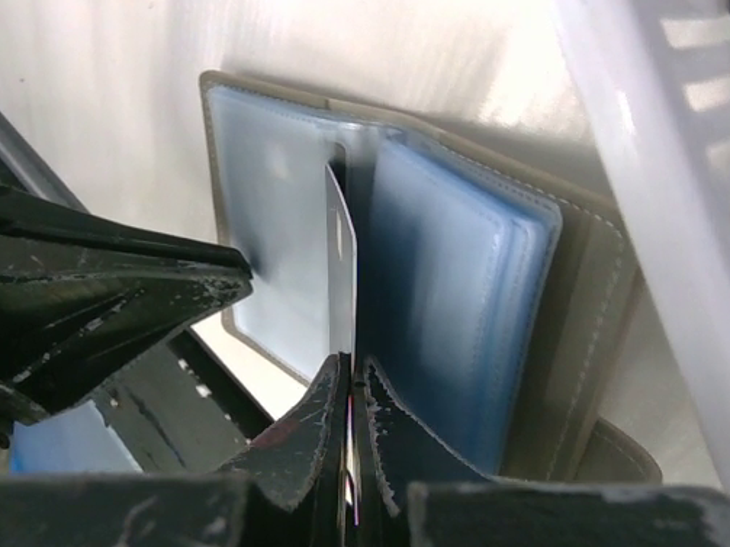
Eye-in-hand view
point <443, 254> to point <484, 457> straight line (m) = 0.052
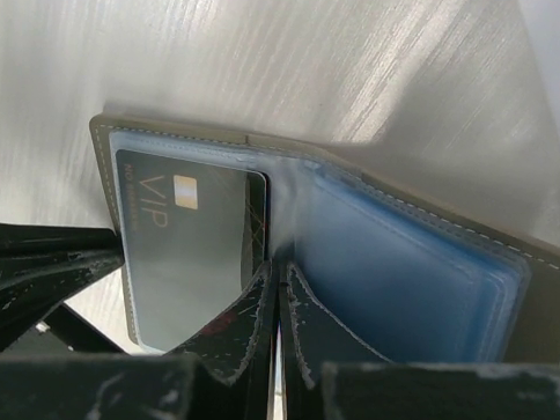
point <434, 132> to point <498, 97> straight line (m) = 0.017
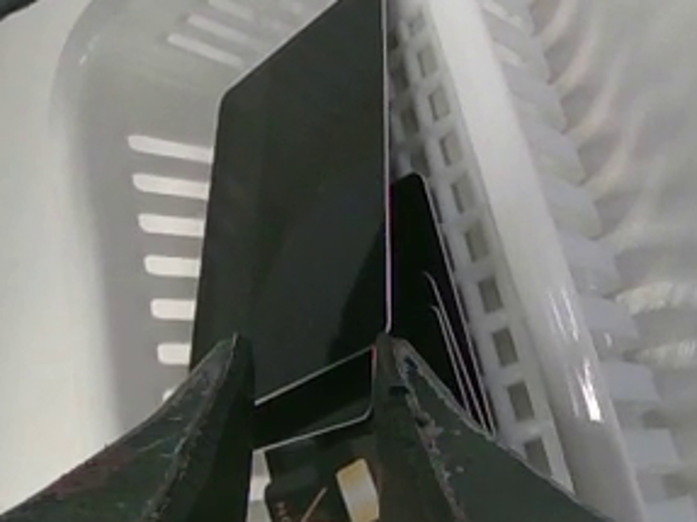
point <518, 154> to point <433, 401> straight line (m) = 0.035
